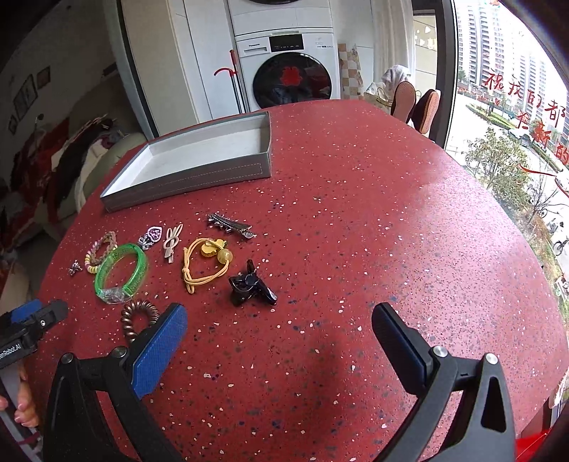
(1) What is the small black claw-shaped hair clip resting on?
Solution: The black claw-shaped clip is on the table.
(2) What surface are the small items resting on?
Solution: A red speckled tabletop
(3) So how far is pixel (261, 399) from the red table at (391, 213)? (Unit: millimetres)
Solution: 205 mm
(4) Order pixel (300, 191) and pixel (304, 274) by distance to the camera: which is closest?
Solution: pixel (304, 274)
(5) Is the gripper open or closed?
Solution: Open
